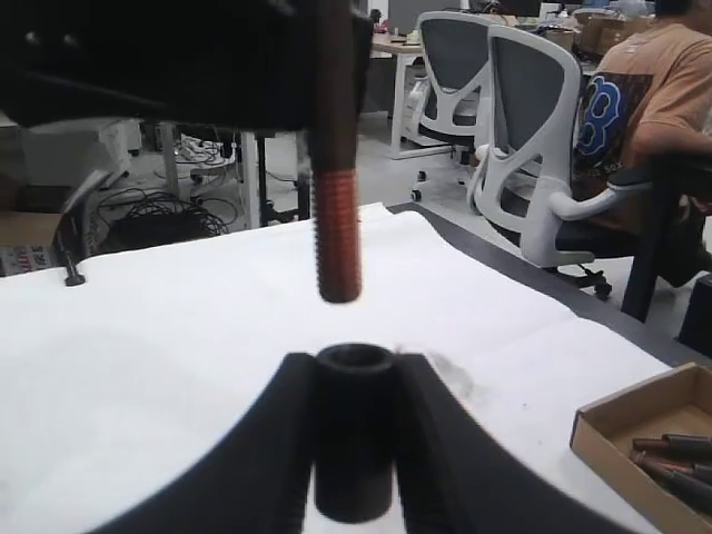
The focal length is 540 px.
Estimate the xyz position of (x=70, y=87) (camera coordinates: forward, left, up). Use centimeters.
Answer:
(12.3, 6.4, 3.4)

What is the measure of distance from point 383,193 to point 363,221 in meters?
2.382

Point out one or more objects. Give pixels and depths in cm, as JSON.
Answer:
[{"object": "sleeve", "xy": [354, 451], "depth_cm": 10.9}]

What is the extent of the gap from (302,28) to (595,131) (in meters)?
1.658

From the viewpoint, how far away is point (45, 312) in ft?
2.012

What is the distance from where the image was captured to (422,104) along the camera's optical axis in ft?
10.315

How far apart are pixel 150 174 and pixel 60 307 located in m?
2.793

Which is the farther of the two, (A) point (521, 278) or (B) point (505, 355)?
(A) point (521, 278)

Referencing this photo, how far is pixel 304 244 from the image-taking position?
796 mm

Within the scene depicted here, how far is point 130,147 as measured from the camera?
353.1 cm

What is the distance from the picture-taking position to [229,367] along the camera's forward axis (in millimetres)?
534

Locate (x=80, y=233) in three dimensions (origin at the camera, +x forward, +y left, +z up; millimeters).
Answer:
(1898, 950, 32)

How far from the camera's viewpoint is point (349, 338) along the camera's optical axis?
587 mm

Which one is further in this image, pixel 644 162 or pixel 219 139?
pixel 219 139

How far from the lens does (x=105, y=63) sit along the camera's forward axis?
12.6 centimetres

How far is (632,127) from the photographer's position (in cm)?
147.9

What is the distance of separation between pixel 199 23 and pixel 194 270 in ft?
2.073

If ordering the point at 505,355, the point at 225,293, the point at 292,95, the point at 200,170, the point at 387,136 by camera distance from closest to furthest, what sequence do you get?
the point at 292,95
the point at 505,355
the point at 225,293
the point at 200,170
the point at 387,136
